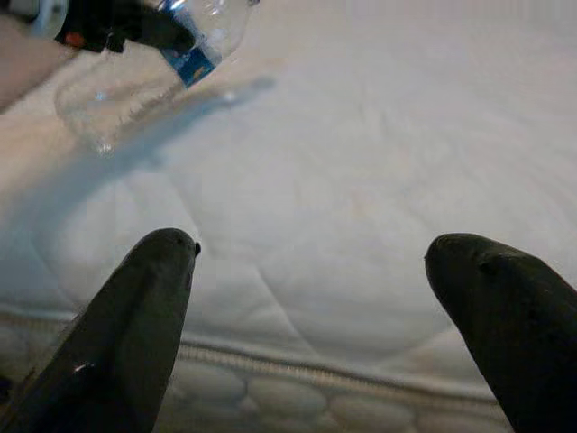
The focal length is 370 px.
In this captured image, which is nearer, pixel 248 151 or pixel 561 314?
pixel 561 314

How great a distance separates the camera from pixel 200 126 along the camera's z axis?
0.330 m

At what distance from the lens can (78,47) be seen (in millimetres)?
255

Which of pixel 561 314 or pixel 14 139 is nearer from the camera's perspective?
pixel 561 314

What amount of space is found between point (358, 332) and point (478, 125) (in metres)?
0.205

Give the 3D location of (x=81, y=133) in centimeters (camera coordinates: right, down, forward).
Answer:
(-19.3, -7.2, 33.5)

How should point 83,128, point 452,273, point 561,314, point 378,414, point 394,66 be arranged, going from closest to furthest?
point 561,314, point 452,273, point 378,414, point 83,128, point 394,66

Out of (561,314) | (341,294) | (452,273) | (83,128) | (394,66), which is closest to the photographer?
(561,314)

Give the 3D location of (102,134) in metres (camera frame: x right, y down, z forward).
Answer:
(-0.172, -0.071, 0.332)

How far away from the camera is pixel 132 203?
28.3 cm

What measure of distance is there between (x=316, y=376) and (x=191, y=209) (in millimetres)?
159

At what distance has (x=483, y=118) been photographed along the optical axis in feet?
1.045

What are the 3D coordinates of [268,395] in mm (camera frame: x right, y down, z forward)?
(-18, 156, 308)

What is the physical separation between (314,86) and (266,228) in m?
0.182

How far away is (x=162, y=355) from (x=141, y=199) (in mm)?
232

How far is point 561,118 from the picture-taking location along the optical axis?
1.023 feet

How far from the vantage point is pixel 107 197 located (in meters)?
0.287

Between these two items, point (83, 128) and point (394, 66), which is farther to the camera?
point (394, 66)

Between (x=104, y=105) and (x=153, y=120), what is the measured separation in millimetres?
65

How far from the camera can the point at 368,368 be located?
25.9 centimetres

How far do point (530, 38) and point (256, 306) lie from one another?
436 mm

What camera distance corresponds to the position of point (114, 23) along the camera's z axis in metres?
0.253

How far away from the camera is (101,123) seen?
0.343 meters
